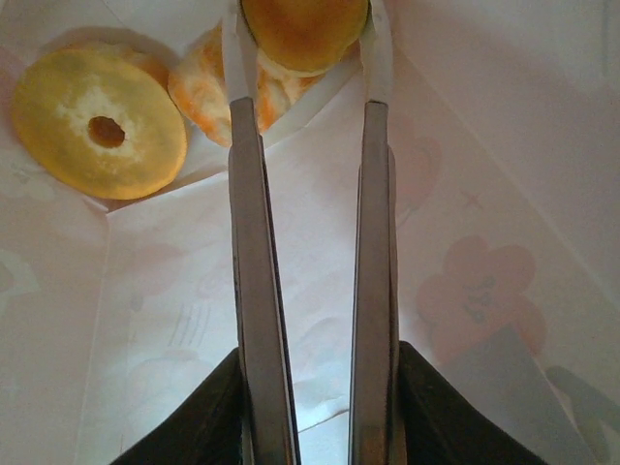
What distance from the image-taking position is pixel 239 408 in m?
0.075

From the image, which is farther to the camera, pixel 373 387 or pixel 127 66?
pixel 127 66

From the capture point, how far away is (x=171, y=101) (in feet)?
0.699

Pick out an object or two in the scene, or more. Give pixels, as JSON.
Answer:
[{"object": "orange pastry", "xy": [201, 89]}, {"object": "ring-shaped bun", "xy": [97, 121]}]

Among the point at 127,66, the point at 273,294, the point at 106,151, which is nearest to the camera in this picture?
the point at 273,294

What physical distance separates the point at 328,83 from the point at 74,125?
0.152 m

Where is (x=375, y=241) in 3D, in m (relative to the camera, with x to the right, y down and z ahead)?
(0.015, 0.001, 0.090)

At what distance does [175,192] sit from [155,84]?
7.9 cm

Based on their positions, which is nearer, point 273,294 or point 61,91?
point 273,294

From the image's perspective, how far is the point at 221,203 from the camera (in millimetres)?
257

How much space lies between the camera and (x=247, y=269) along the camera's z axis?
0.283 feet

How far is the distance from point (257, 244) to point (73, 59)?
0.181m

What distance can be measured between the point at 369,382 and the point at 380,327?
1.1 centimetres

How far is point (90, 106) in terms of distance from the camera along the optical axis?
0.209m

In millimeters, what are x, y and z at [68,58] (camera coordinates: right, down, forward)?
(-127, -92, 194)

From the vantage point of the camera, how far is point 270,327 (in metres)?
0.081

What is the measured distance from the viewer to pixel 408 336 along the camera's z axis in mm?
212

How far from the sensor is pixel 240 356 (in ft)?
0.266
